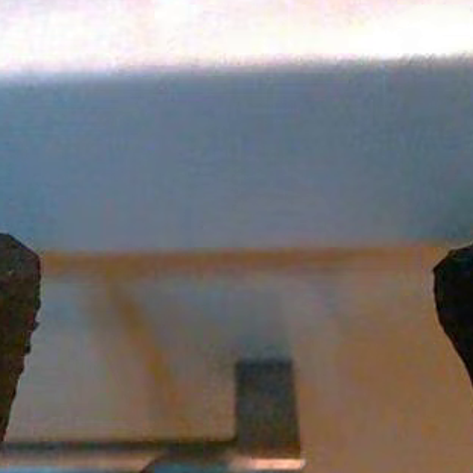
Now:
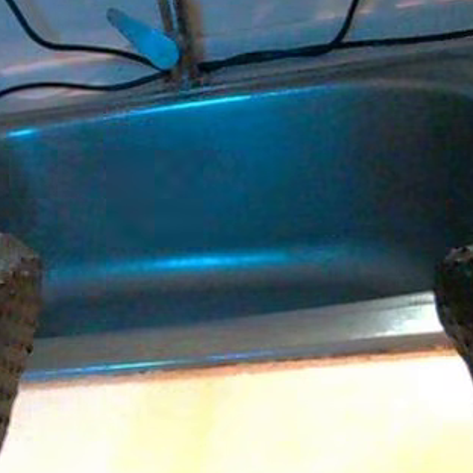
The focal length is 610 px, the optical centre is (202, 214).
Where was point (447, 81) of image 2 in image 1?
out of view
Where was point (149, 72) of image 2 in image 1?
out of view
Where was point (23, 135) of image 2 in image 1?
out of view
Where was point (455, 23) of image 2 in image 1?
out of view
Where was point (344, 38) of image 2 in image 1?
out of view
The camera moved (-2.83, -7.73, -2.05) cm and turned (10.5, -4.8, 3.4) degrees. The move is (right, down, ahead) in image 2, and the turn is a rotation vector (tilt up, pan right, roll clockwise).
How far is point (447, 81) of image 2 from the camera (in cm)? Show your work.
Same point in image 1: out of view, so can't triangulate
Depth by eye ≈ 46.5 cm
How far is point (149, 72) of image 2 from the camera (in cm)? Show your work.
Same point in image 1: out of view, so can't triangulate
Depth by eye ≈ 60.4 cm
